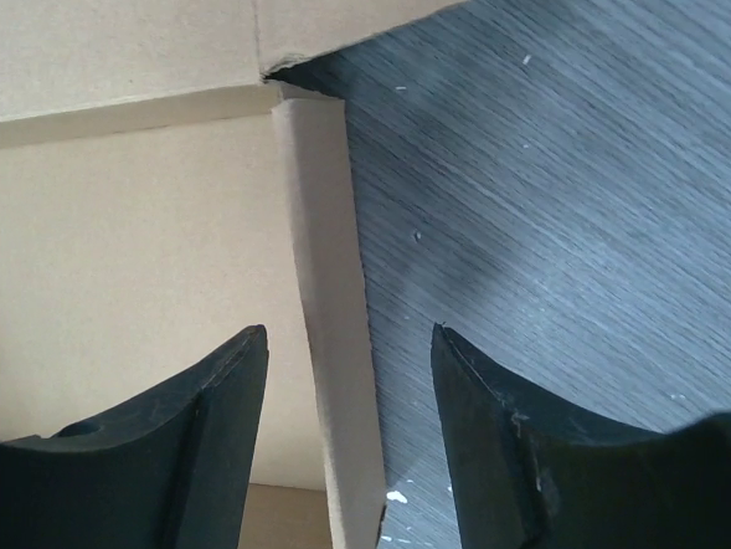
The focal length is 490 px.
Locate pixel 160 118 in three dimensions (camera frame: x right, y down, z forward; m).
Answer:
(-0.073, -0.056, 0.171)

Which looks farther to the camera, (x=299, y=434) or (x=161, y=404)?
(x=299, y=434)

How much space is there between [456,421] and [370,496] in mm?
108

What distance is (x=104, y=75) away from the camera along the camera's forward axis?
13.3cm

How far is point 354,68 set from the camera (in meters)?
0.172

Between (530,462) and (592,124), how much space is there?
0.438 feet

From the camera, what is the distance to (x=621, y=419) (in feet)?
0.648

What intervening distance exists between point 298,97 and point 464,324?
0.363ft

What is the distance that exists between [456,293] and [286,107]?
103 millimetres

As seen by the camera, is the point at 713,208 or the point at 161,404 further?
the point at 713,208

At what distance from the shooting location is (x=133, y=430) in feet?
0.232

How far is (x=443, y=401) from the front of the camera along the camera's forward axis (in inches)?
5.09

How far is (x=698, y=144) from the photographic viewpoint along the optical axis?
0.158m

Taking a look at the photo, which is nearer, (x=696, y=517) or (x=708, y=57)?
(x=696, y=517)

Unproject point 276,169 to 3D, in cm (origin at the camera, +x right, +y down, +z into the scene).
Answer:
(-3.5, -4.1, 19.2)

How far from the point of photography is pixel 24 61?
13.8cm

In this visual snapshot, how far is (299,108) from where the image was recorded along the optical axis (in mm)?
130

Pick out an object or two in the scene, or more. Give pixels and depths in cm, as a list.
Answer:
- table (582, 244): 17.7 cm
- box (328, 380): 15.1 cm
